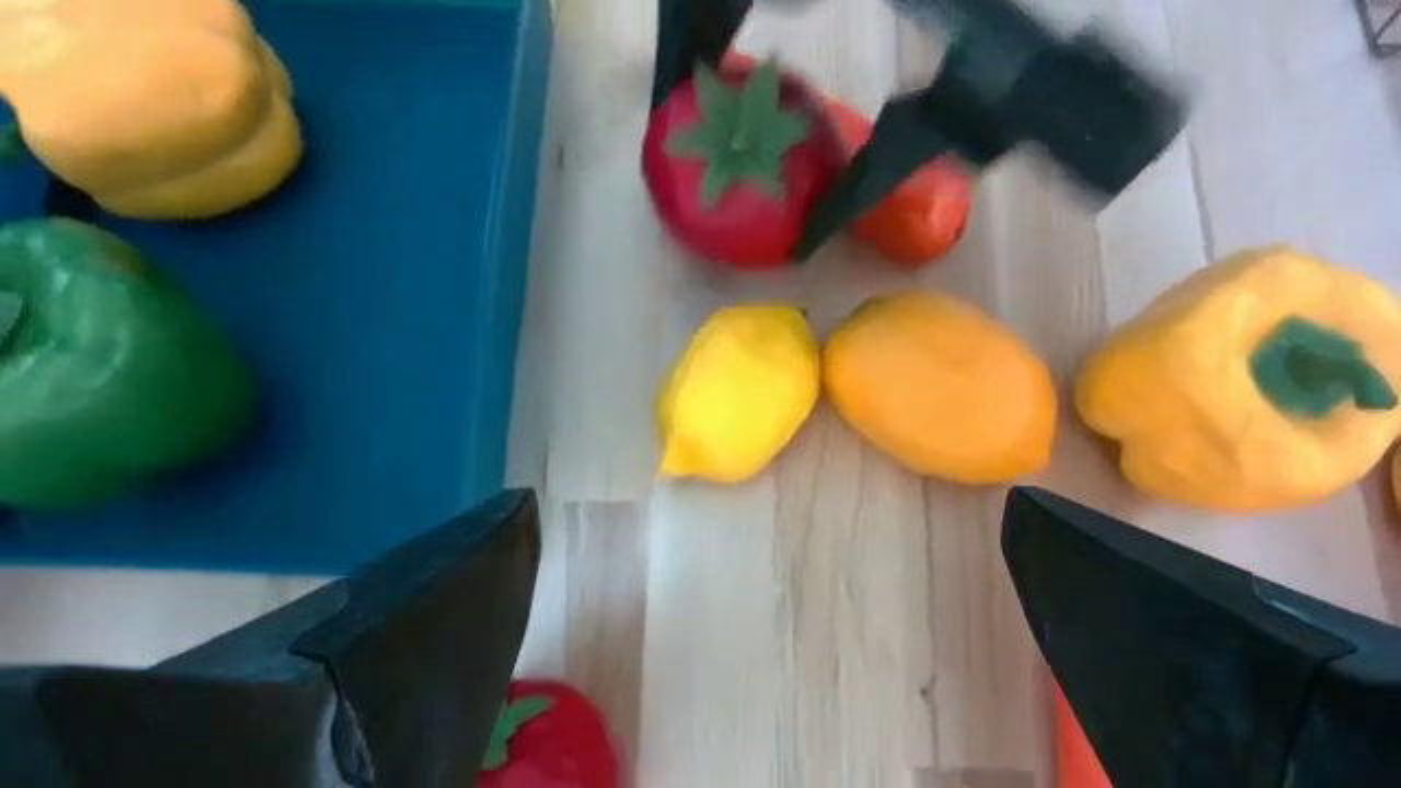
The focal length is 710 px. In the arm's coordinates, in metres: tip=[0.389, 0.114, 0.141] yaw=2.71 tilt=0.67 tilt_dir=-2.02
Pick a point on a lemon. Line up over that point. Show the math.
Lemon: pixel (736, 401)
Going straight down, the gripper lands at: (734, 586)
Gap right in the picture ≈ 0.000 m
Gap up in the picture ≈ 0.053 m
Picture right, in the arm's axes = (cos(yaw), sin(yaw)) = (cos(2.71), sin(2.71)) = (-0.908, 0.418)
Picture up, in the arm's axes = (-sin(yaw), cos(yaw)) = (-0.418, -0.908)
Move = gap right * picture right + gap up * picture up = 0.000 * (-0.908, 0.418) + 0.053 * (-0.418, -0.908) = (-0.022, -0.048) m
Goal = tip + move = (0.389, 0.114) + (-0.022, -0.048) = (0.367, 0.066) m
Length of the move = sqrt((-0.022)^2 + (-0.048)^2) = 0.053 m
Already lined up (within 0.02 m)? 0.053 >= 0.02, so no
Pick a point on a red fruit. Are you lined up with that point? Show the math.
Red fruit: pixel (740, 143)
Going straight down, the gripper lands at: (734, 586)
Gap right in the picture ≈ 0.000 m
Gap up in the picture ≈ 0.121 m
Picture right, in the arm's axes = (cos(yaw), sin(yaw)) = (cos(2.71), sin(2.71)) = (-0.908, 0.418)
Picture up, in the arm's axes = (-sin(yaw), cos(yaw)) = (-0.418, -0.908)
Move = gap right * picture right + gap up * picture up = 0.000 * (-0.908, 0.418) + 0.121 * (-0.418, -0.908) = (-0.051, -0.110) m
Goal = tip + move = (0.389, 0.114) + (-0.051, -0.110) = (0.338, 0.004) m
Length of the move = sqrt((-0.051)^2 + (-0.110)^2) = 0.121 m
Lined up (within 0.02 m)? 0.121 >= 0.02, so no
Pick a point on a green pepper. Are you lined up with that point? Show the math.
Green pepper: pixel (128, 397)
Going straight down, the gripper lands at: (734, 586)
Gap right in the picture ≈ -0.166 m
Gap up in the picture ≈ 0.045 m
Picture right, in the arm's axes = (cos(yaw), sin(yaw)) = (cos(2.71), sin(2.71)) = (-0.908, 0.418)
Picture up, in the arm's axes = (-sin(yaw), cos(yaw)) = (-0.418, -0.908)
Move = gap right * picture right + gap up * picture up = -0.166 * (-0.908, 0.418) + 0.045 * (-0.418, -0.908) = (0.132, -0.110) m
Goal = tip + move = (0.389, 0.114) + (0.132, -0.110) = (0.521, 0.004) m
Length of the move = sqrt(0.132^2 + (-0.110)^2) = 0.172 m
Lined up (within 0.02 m)? 0.172 >= 0.02, so no
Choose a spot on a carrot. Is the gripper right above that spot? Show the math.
Carrot: pixel (911, 226)
Going straight down, the gripper lands at: (734, 586)
Gap right in the picture ≈ 0.065 m
Gap up in the picture ≈ 0.124 m
Picture right, in the arm's axes = (cos(yaw), sin(yaw)) = (cos(2.71), sin(2.71)) = (-0.908, 0.418)
Picture up, in the arm's axes = (-sin(yaw), cos(yaw)) = (-0.418, -0.908)
Move = gap right * picture right + gap up * picture up = 0.065 * (-0.908, 0.418) + 0.124 * (-0.418, -0.908) = (-0.111, -0.085) m
Goal = tip + move = (0.389, 0.114) + (-0.111, -0.085) = (0.278, 0.029) m
Length of the move = sqrt((-0.111)^2 + (-0.085)^2) = 0.140 m
Lined up (within 0.02 m)? 0.140 >= 0.02, so no
